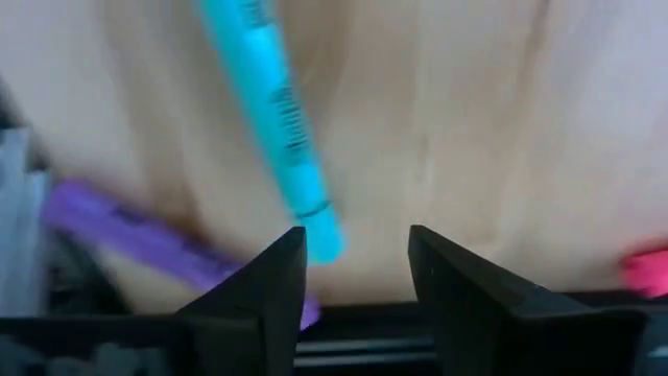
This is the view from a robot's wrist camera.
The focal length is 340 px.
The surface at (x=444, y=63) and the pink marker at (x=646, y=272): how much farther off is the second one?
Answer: 4.4 centimetres
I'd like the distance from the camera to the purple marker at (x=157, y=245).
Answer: 13.7 centimetres
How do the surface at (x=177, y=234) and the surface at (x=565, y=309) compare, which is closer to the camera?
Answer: The surface at (x=565, y=309)
